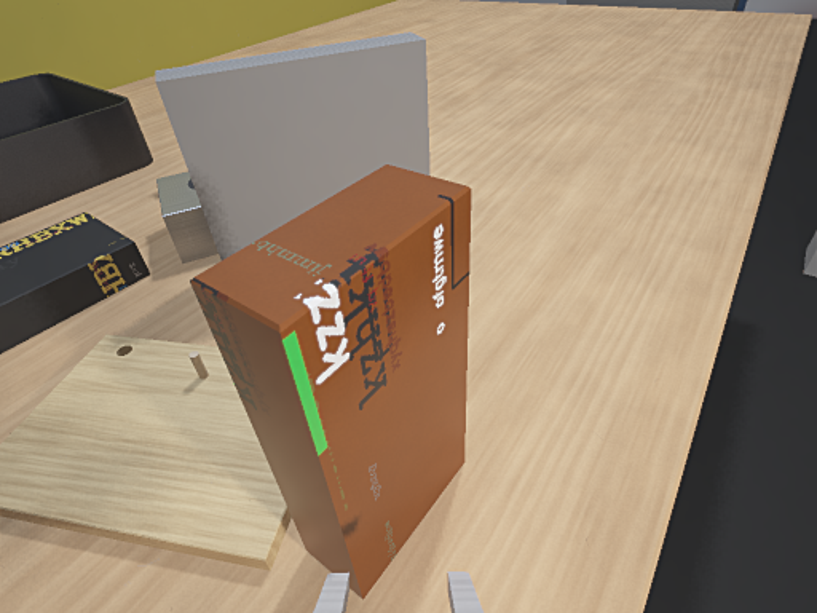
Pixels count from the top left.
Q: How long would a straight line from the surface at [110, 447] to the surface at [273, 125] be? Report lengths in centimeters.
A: 17.2
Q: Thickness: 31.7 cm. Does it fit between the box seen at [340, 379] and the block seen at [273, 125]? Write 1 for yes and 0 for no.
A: 0
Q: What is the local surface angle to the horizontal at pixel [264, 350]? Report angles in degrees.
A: 90
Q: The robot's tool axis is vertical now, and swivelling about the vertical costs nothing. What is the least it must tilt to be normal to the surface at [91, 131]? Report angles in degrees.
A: 90
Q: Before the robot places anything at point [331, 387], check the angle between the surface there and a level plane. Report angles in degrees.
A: 90
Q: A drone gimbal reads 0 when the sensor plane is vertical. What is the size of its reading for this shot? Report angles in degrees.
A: 40
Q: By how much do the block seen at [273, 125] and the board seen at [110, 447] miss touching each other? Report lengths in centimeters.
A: 6.1
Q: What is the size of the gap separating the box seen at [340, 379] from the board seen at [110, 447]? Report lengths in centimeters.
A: 1.0
